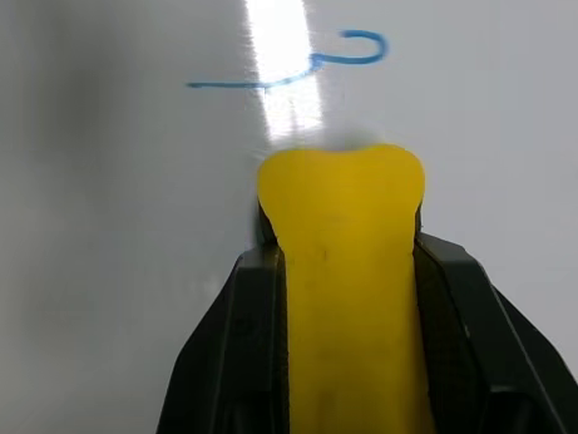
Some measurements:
As the crow flies, the spot at (314, 340) to the yellow eraser at (342, 287) is 1cm.
The depth of the yellow eraser at (342, 287) is 9cm.
The spot at (391, 121) lies at roughly 13cm from the camera.
In this image, the depth of the spot at (203, 178) is roughly 12cm.
The estimated depth of the spot at (210, 42) from the camera is 12cm.
Checking the spot at (131, 74) against the spot at (316, 231), the farther from the camera turns out to be the spot at (131, 74).
In this image, the depth of the spot at (394, 396) is roughly 8cm.
